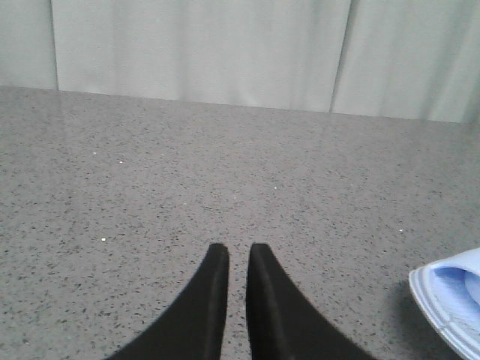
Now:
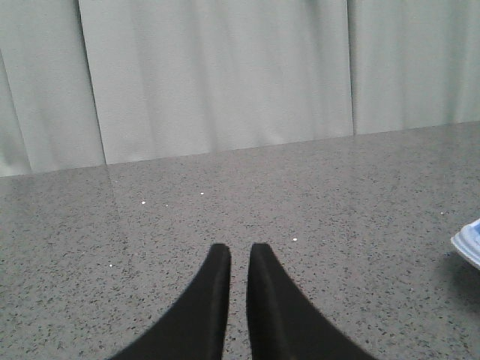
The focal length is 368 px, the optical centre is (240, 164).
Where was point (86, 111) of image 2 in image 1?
[41, 23]
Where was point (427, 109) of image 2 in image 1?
[407, 101]
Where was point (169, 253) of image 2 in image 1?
[116, 228]
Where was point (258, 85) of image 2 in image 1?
[244, 37]
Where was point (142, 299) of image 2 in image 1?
[78, 285]
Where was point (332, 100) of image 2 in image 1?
[318, 72]
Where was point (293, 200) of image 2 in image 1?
[258, 184]
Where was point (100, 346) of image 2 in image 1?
[23, 340]
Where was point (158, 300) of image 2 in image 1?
[96, 289]
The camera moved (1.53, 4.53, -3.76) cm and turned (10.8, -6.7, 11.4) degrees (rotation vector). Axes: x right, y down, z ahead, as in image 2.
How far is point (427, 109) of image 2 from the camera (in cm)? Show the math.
Match in image 1: (407, 101)
Lens distortion: small
With the camera's turn undone = (407, 101) rotated by (-10.8, 6.7, -11.4) degrees = (447, 132)
Parallax in y = 132 - 109 = 23 px
Pixels from centre = 132 - 164 = -32 px
Depth = (focal length * move down - pixels from centre * move ahead) / parallax = (368 * 4.53 - (-32) * (-3.76)) / 23 = (1667.04 - 120.32) / 23 = 1546.72 / 23 = 67.2 cm
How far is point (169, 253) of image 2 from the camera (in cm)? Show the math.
Match in image 1: (116, 228)
Lens distortion: small
With the camera's turn undone = (116, 228) rotated by (-10.8, 6.7, -11.4) degrees = (179, 319)
Parallax in y = 319 - 253 = 66 px
Pixels from centre = 319 - 164 = 155 px
Depth = (focal length * move down - pixels from centre * move ahead) / parallax = (368 * 4.53 - 155 * (-3.76)) / 66 = (1667.04 - (-582.8)) / 66 = 2249.84 / 66 = 34.1 cm
